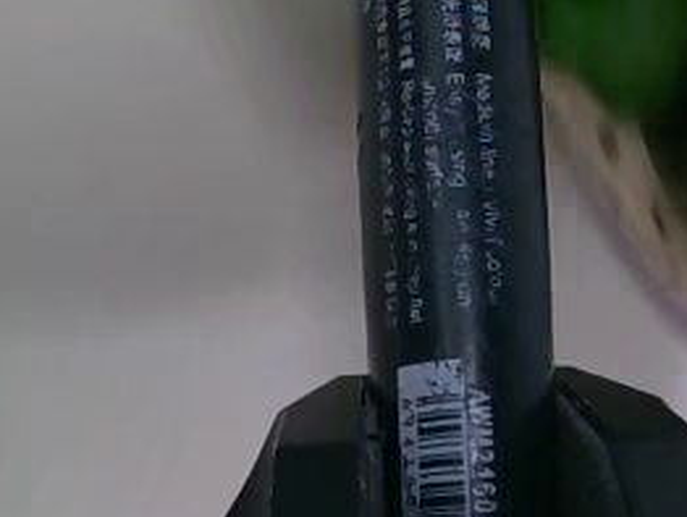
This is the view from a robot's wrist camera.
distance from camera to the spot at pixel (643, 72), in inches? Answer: 5.0 inches.
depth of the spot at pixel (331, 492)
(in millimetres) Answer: 71 millimetres.
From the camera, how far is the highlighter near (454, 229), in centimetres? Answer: 9.0 centimetres.
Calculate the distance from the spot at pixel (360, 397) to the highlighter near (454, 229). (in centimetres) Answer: 1.7 centimetres.
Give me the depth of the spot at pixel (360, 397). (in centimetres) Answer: 8.9 centimetres.
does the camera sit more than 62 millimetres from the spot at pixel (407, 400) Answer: Yes.
